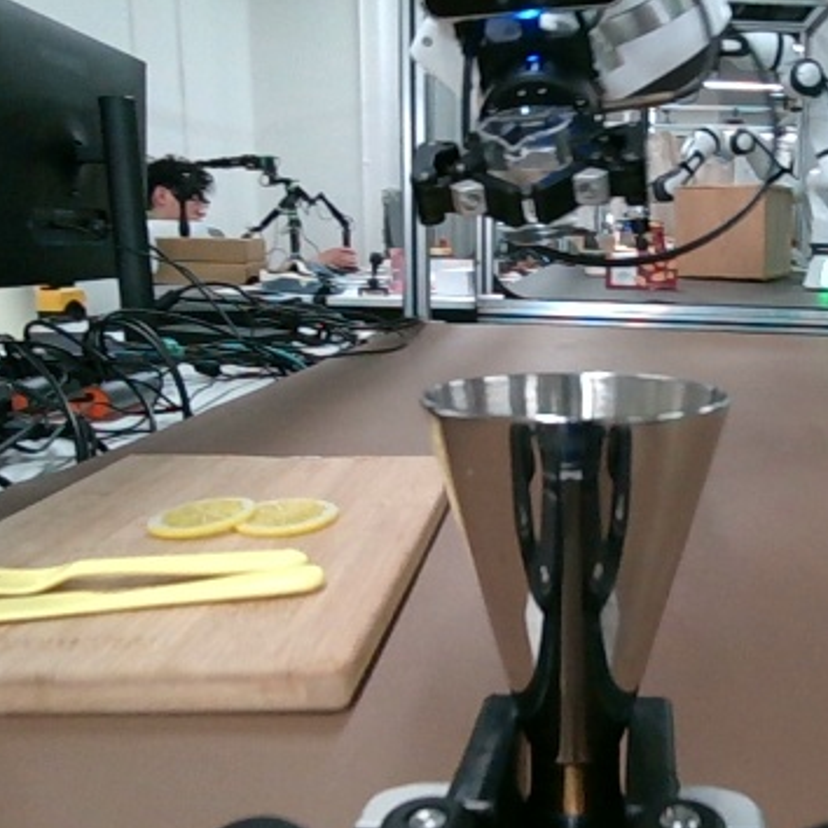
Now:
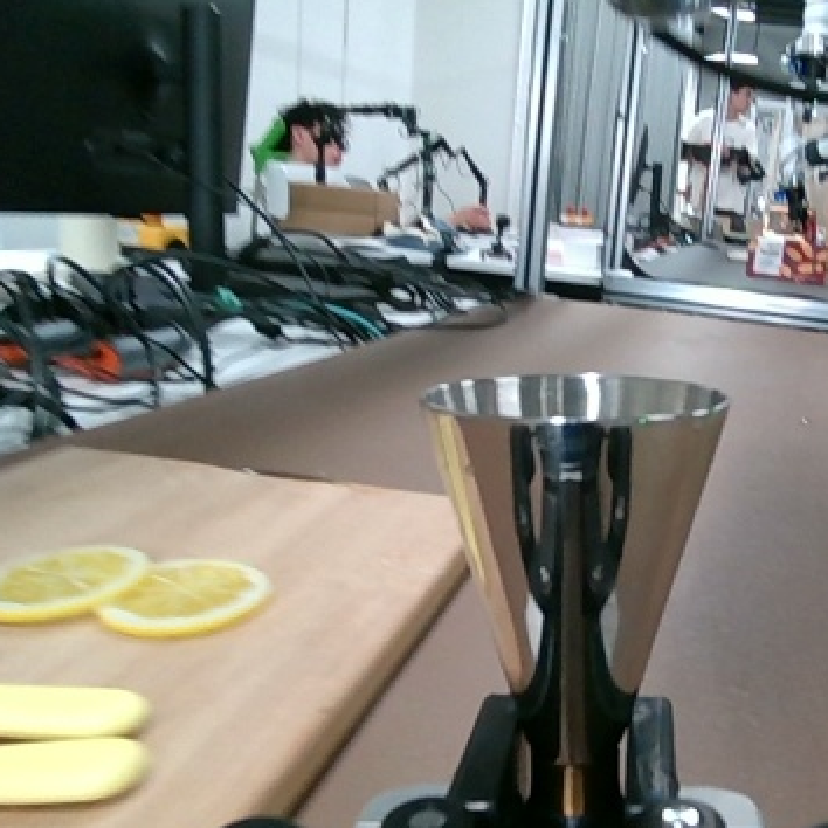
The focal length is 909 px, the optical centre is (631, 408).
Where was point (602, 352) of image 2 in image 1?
[495, 363]
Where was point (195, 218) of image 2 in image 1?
[126, 279]
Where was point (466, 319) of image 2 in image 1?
[369, 346]
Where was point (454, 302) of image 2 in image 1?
[356, 334]
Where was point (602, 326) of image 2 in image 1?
[489, 342]
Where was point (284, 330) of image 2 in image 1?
[222, 369]
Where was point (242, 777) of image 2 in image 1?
[375, 580]
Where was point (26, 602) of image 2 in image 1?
[190, 526]
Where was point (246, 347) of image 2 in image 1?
[197, 384]
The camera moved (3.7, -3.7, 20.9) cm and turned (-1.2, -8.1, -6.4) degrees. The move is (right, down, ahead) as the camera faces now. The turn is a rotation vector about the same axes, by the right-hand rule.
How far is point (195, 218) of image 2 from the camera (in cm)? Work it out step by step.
Match in image 1: (126, 279)
Lens distortion: small
Without the rotation = (126, 279) rotated by (1.2, 8.1, 6.4) degrees = (298, 223)
Disparity in x = 298 − 195 = 103 px
Pixels from centre = 298 − 631 = -333 px
Depth = (focal length × move right − pixels from centre × move ahead) ÷ disparity = (909 × 3.7 − (-333) × 20.9) ÷ 103 = (3363.3 − (-6959.7)) ÷ 103 = 10323 ÷ 103 = 100.2 cm
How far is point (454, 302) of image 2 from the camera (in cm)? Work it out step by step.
Match in image 1: (356, 334)
Lens distortion: small
Without the rotation = (356, 334) rotated by (1.2, 8.1, 6.4) degrees = (501, 295)
Disparity in x = 501 − 454 = 47 px
Pixels from centre = 501 − 631 = -130 px
Depth = (focal length × move right − pixels from centre × move ahead) ÷ disparity = (909 × 3.7 − (-130) × 20.9) ÷ 47 = (3363.3 − (-2717)) ÷ 47 = 6080.3 ÷ 47 = 129.4 cm
